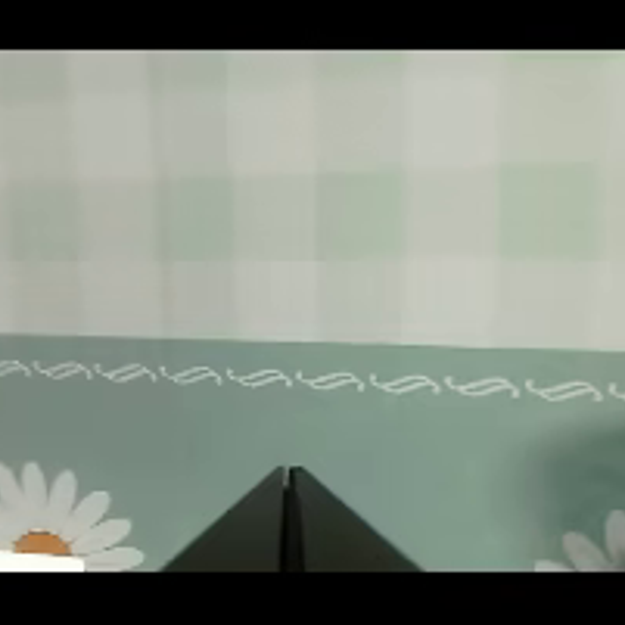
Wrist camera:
**Question:** What's the distance to the surface at column 200, row 234 from the camera position?
**Answer:** About 363 millimeters.

**Question:** How far is the surface at column 17, row 433 from me, looking through this camera?
**Answer:** About 398 millimeters.

**Question:** Determine whether the surface at column 570, row 396 is positioned at a distance of less than 800 millimeters from the camera. Write 1 for yes and 0 for no.
**Answer:** 1

**Question:** Depth reading at the surface at column 408, row 231?
**Answer:** About 344 millimeters.

**Question:** What depth does the camera see the surface at column 371, row 480 at?
**Answer:** About 365 millimeters.

